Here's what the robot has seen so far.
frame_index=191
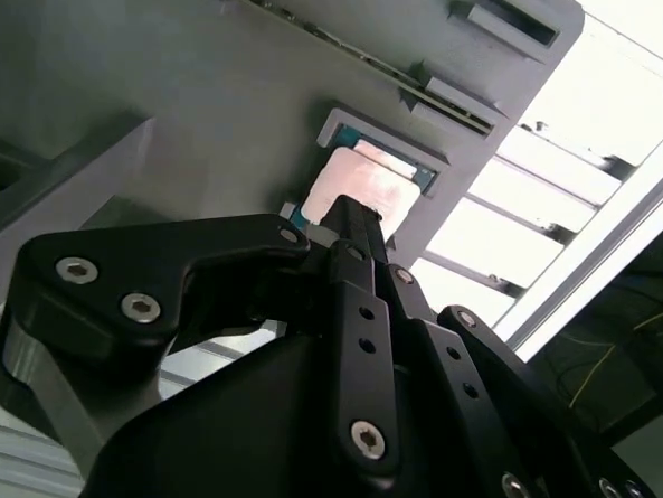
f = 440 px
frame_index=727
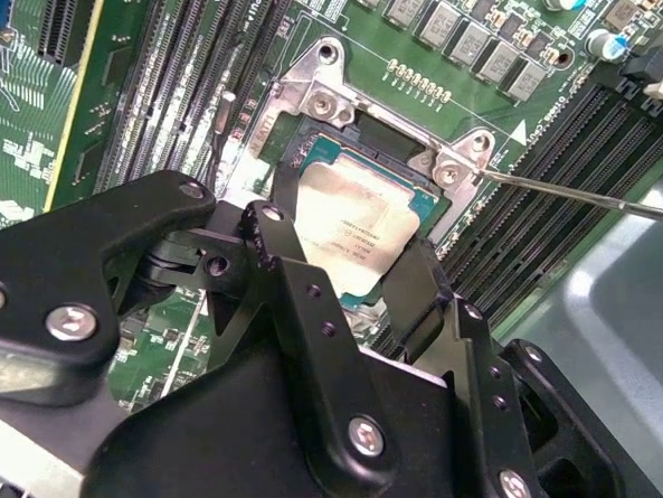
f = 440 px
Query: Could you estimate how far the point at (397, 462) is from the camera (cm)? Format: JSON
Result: {"value_cm": 6}
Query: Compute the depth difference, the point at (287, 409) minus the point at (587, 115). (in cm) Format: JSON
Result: {"value_cm": -7}
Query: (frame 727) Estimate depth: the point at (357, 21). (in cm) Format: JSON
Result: {"value_cm": 13}
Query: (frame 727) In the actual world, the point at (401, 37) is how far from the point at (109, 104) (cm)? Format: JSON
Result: {"value_cm": 9}
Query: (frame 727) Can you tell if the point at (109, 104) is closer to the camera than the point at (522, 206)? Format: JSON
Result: {"value": true}
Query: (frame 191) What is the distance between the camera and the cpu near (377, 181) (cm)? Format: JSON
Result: {"value_cm": 19}
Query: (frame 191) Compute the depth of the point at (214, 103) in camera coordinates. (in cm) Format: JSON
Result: {"value_cm": 19}
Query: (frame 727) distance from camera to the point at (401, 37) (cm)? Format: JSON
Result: {"value_cm": 13}
